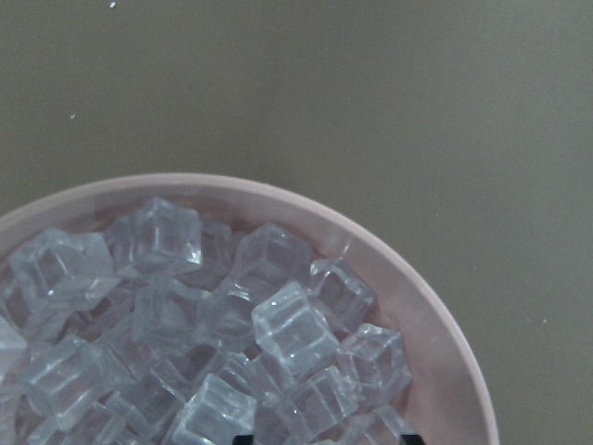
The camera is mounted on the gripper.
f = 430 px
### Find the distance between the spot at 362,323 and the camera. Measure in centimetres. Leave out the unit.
16.9

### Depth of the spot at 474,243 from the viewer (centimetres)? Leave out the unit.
24.0

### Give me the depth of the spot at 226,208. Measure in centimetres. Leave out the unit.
14.9

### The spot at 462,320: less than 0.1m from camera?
no

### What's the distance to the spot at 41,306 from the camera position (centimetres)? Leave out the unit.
13.4

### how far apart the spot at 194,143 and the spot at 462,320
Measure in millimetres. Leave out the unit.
174

